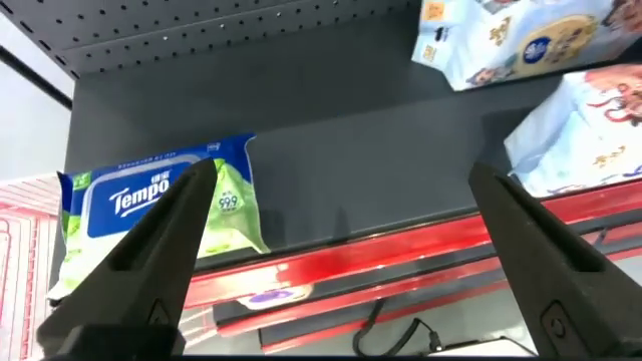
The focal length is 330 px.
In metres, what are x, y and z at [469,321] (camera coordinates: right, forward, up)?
(0.525, 1.146, -0.473)

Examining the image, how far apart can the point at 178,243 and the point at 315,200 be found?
0.821 feet

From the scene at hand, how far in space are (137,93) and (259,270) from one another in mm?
282

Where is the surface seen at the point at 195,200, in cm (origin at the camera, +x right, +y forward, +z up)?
(-3.9, 10.5, -0.5)

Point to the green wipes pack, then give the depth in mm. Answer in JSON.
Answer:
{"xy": [115, 196], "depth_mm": 299}

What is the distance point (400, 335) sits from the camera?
3.692ft

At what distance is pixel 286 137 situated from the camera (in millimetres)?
374

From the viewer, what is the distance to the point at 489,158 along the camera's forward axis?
349 millimetres

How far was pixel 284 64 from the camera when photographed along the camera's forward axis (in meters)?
0.422

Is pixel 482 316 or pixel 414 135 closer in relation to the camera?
pixel 414 135

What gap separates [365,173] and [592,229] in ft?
2.255

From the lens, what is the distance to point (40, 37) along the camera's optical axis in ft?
1.289

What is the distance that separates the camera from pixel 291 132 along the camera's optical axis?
0.377 meters

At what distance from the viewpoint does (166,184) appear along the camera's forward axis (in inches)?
11.67

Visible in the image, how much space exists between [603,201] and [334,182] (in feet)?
0.885

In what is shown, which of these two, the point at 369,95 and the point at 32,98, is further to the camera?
the point at 32,98

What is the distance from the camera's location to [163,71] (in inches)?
17.10

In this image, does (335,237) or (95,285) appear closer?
(95,285)
